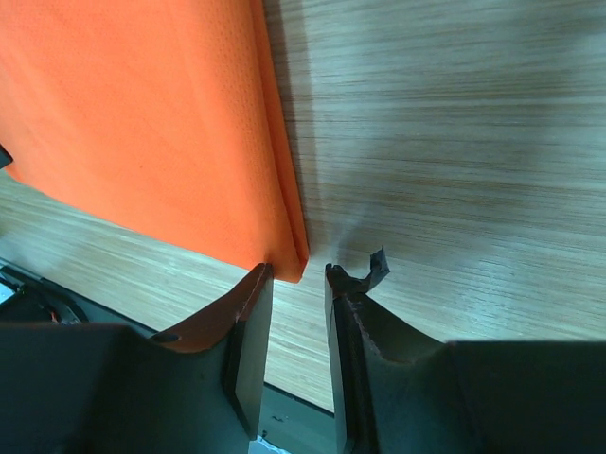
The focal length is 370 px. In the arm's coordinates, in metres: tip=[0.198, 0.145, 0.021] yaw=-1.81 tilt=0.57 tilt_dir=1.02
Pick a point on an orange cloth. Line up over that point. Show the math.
Orange cloth: at (142, 117)
Going straight down, the gripper lands at: (305, 261)
Error right in the image ≈ -0.075 m
Error up in the image ≈ 0.047 m
Image right, in the arm's axes = (cos(yaw), sin(yaw)) = (cos(-1.81), sin(-1.81)) = (-0.237, -0.972)
Image up, in the arm's axes = (-sin(yaw), cos(yaw)) = (0.972, -0.237)
Move = error right × image right + error up × image up = -0.075 × (-0.237, -0.972) + 0.047 × (0.972, -0.237) = (0.063, 0.062) m
Target = tip + move = (0.198, 0.145) + (0.063, 0.062) = (0.261, 0.207) m
Length of the move = √(0.063² + 0.062²) = 0.088 m
Lined up to begin with (within 0.02 m)? 0.088 ≥ 0.02, so no
